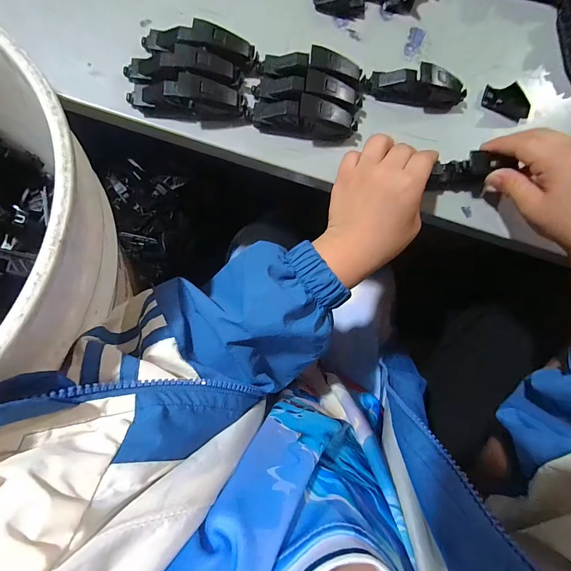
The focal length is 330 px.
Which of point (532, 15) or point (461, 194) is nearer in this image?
point (461, 194)

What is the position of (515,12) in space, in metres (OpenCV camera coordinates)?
(0.205, -0.243, 0.297)

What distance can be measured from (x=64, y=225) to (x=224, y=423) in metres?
0.130

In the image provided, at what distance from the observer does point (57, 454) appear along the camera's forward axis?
0.130m

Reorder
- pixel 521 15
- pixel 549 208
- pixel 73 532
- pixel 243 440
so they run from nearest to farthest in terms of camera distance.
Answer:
pixel 73 532 → pixel 243 440 → pixel 549 208 → pixel 521 15

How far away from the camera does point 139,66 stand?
0.232 m

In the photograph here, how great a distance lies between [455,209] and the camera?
0.262 metres

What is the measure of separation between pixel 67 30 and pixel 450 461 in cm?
37.8

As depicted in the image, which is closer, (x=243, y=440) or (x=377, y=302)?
(x=243, y=440)

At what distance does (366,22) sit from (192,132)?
0.173 metres

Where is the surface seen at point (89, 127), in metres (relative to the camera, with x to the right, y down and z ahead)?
(-0.331, -0.267, 0.563)

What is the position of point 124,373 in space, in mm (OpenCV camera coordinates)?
(-86, 47, 177)

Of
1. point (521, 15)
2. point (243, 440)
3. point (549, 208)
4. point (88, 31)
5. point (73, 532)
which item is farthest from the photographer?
point (521, 15)

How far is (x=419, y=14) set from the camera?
0.923 feet

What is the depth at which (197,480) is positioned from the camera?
14.8cm

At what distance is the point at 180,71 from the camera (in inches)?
8.69

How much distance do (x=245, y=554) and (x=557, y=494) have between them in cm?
16.6

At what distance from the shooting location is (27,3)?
237 millimetres

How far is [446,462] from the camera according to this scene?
0.178 meters

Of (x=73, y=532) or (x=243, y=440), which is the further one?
(x=243, y=440)

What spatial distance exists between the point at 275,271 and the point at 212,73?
5.77 inches

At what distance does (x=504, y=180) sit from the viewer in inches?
9.35

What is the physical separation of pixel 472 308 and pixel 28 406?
17.69 inches
